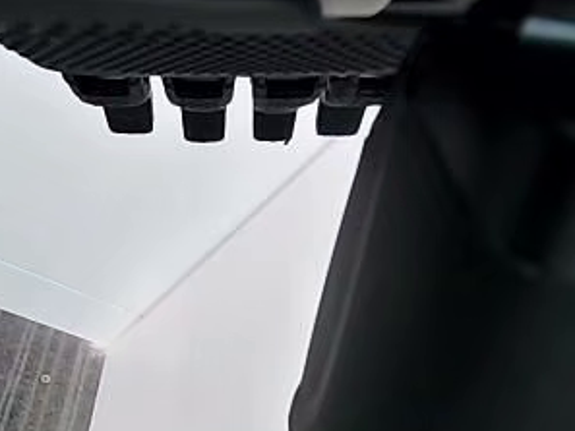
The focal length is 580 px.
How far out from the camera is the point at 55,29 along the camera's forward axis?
6.2cm

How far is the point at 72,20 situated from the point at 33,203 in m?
0.533

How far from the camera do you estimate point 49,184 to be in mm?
526

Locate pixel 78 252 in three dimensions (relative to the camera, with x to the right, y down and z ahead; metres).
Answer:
(-0.219, 0.037, 0.594)

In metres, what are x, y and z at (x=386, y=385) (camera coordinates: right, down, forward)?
(0.008, 0.014, 0.050)

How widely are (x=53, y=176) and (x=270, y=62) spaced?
49.4 centimetres

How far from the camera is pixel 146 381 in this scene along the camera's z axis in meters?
0.581

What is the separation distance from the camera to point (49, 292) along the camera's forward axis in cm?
64.4

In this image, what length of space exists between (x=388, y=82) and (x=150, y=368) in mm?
561

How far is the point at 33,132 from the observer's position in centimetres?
48.3

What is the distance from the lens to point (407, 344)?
4.8 cm

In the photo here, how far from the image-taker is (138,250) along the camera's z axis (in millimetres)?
591

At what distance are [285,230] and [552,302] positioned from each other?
43.7cm

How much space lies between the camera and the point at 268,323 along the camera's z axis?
1.454 ft

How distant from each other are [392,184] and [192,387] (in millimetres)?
481

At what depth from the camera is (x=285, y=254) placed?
46.4cm

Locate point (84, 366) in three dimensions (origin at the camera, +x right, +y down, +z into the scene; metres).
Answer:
(-0.249, 0.184, 0.694)
